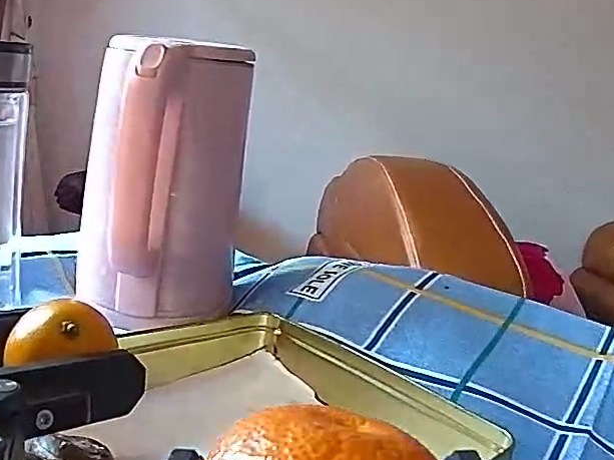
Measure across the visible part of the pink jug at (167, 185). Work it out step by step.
True span ≈ 12.6 cm
Opposite edges: (86, 177), (240, 193)
Span in the image = √((240 − 86)² + (193 − 177)²) = 155 px
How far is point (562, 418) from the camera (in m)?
0.376
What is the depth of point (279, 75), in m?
2.402
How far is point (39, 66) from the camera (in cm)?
232.4
